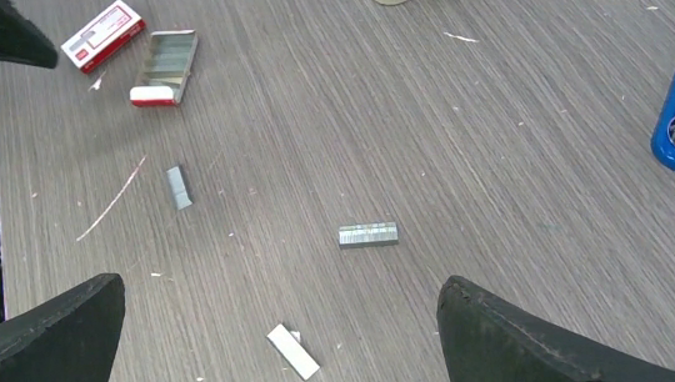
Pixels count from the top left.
Query: Which of the spot at (x=488, y=351) and the spot at (x=213, y=177) is the camera farther from?
Options: the spot at (x=488, y=351) | the spot at (x=213, y=177)
Result: the spot at (x=213, y=177)
Query: Which has the larger depth value, the spot at (x=418, y=291) or the spot at (x=465, y=343)?
Options: the spot at (x=418, y=291) | the spot at (x=465, y=343)
Result: the spot at (x=418, y=291)
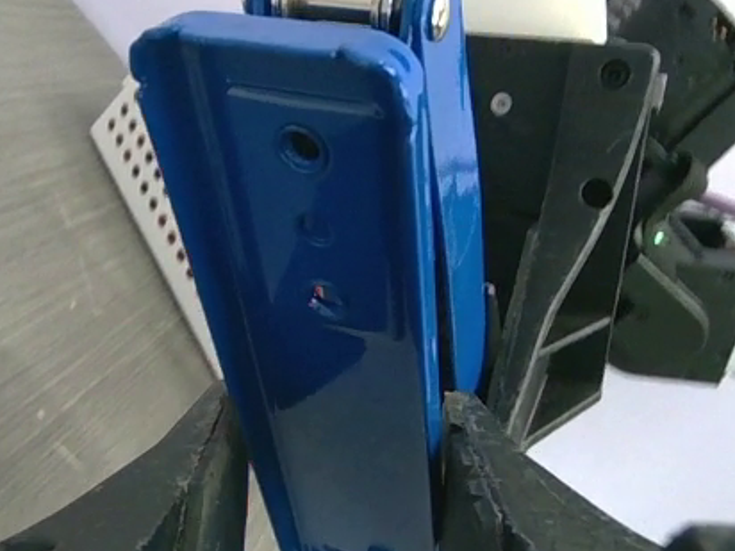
Query: Which of the spot at (x=254, y=439) and the spot at (x=280, y=205) is the camera farther from?
Options: the spot at (x=254, y=439) | the spot at (x=280, y=205)
Result: the spot at (x=254, y=439)
Query: Which has the larger depth value, the spot at (x=52, y=523) or the spot at (x=366, y=439)?
Options: the spot at (x=52, y=523) | the spot at (x=366, y=439)
Result: the spot at (x=366, y=439)
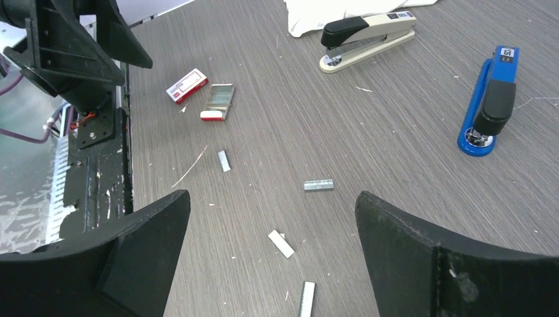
Query: Which of the spot at (x=300, y=252) and the spot at (x=136, y=45) is the camera farther from?
Options: the spot at (x=136, y=45) | the spot at (x=300, y=252)
Result: the spot at (x=136, y=45)
Query: Which has the larger depth value, the spot at (x=45, y=69) or the spot at (x=301, y=57)?
Options: the spot at (x=45, y=69) | the spot at (x=301, y=57)
Result: the spot at (x=301, y=57)
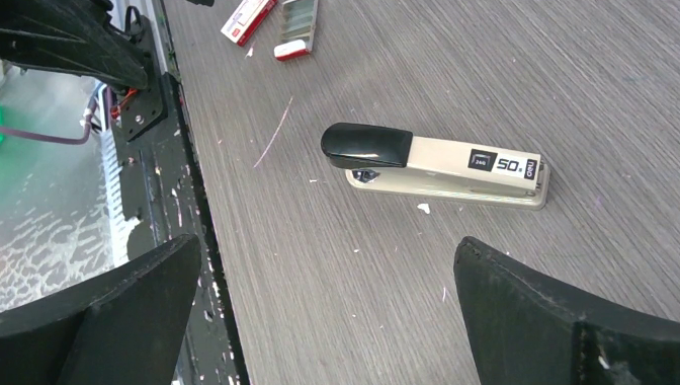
Query: Which of the spot at (x=550, y=91) and the spot at (x=3, y=56) is the camera farther from?
Options: the spot at (x=3, y=56) | the spot at (x=550, y=91)
Result: the spot at (x=550, y=91)
Query: Which has the larger depth value, the spot at (x=46, y=82) or the spot at (x=291, y=309)?
Options: the spot at (x=291, y=309) | the spot at (x=46, y=82)
Result: the spot at (x=46, y=82)
